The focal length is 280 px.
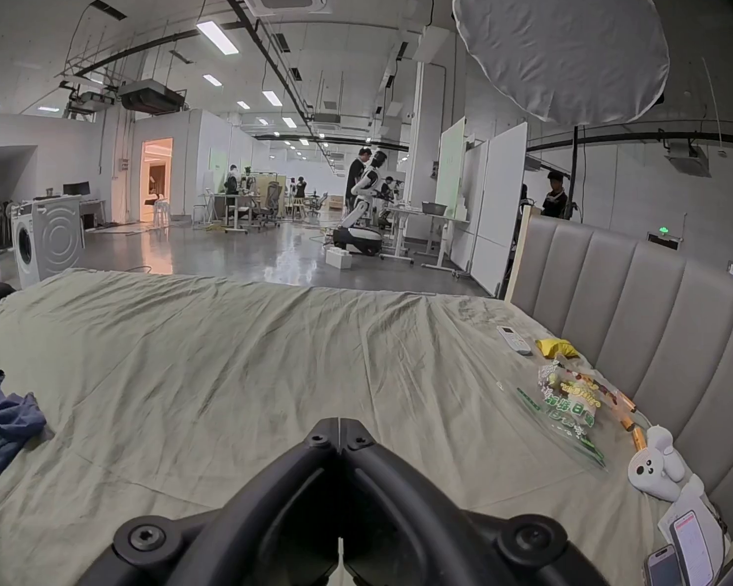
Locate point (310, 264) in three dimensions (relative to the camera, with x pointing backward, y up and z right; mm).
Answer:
(-3276, 343, -657)

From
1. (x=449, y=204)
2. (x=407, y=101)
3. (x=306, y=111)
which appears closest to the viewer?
(x=449, y=204)

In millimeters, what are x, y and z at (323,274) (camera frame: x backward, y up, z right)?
(-2895, 192, -449)

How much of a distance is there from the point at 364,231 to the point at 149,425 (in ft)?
12.65

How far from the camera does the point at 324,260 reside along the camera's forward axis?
353.9 centimetres

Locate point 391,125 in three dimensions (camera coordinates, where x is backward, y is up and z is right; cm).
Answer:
(-654.3, 438.6, 72.8)

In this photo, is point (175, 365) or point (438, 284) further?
point (438, 284)

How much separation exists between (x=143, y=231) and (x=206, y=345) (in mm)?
6119

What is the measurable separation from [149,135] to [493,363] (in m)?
8.44

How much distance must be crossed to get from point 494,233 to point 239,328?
2.85m

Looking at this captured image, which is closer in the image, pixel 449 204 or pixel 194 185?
pixel 449 204

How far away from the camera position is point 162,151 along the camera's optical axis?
17.761ft

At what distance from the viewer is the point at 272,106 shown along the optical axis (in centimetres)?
623.6

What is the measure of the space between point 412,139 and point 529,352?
231.75 inches

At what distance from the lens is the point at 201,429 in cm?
30.0

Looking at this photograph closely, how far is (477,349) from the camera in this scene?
63.2 cm

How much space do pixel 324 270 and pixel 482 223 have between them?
1936 millimetres

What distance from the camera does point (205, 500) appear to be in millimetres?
209

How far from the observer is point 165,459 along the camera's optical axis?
0.24 m

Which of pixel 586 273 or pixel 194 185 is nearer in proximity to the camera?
pixel 586 273

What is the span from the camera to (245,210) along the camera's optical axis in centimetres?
547.6

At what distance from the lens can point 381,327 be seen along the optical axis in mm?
690

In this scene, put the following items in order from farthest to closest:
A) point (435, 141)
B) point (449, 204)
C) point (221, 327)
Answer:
point (435, 141)
point (449, 204)
point (221, 327)
